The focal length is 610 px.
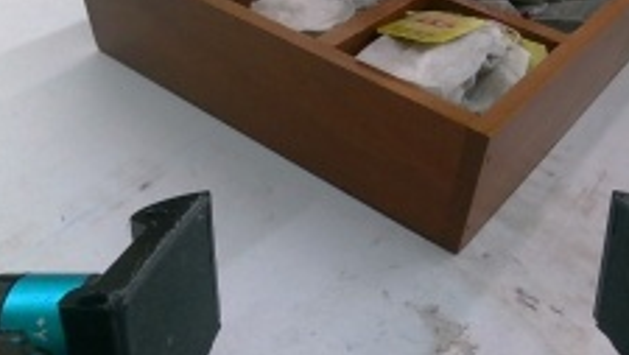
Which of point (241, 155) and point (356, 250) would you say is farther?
point (241, 155)

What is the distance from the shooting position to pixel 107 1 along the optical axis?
0.263 metres

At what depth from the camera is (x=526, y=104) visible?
0.179m

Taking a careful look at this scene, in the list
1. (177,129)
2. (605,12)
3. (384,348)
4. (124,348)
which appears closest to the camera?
(124,348)

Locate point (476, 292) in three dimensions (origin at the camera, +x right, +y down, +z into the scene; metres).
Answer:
(0.052, 0.037, 0.190)

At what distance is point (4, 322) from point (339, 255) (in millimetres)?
131

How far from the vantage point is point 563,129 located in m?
0.240

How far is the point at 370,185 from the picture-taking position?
8.24 inches

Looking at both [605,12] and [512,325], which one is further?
[605,12]

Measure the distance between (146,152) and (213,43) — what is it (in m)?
0.049

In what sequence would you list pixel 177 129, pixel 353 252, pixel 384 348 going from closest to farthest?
pixel 384 348, pixel 353 252, pixel 177 129

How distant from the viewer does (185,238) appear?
9.5 centimetres

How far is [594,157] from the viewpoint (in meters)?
0.240

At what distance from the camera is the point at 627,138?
0.250 metres

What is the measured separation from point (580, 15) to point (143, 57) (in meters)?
0.182

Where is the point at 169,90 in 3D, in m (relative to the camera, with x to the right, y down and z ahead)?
(-0.062, -0.037, 0.268)

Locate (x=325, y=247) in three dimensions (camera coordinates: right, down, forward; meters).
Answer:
(0.004, 0.024, 0.204)

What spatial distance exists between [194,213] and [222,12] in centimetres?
13.2

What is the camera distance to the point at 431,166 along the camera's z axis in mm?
186

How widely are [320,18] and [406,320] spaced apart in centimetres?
10.6

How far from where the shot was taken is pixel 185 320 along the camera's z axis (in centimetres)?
9.3

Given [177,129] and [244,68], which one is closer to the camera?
[244,68]

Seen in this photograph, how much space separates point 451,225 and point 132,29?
15.6 cm
